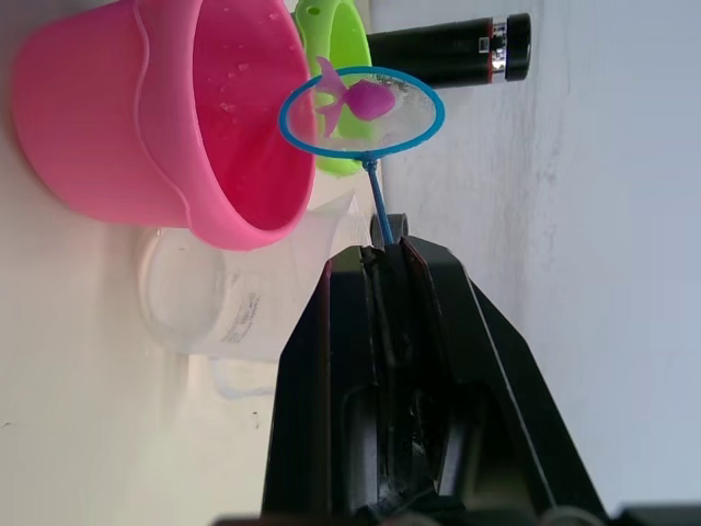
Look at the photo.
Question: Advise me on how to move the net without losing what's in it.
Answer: Keep it level and move slowly.

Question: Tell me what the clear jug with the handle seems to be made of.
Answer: It seems to be made of clear plastic.

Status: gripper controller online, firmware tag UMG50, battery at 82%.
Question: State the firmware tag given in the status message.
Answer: The firmware tag is UMG50.

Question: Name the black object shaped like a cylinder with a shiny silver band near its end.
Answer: A black bottle or flask.

Question: is the surface at <301, 354> more distant from the lens than the pink fish @ <367, 101>
True or false?
Answer: false

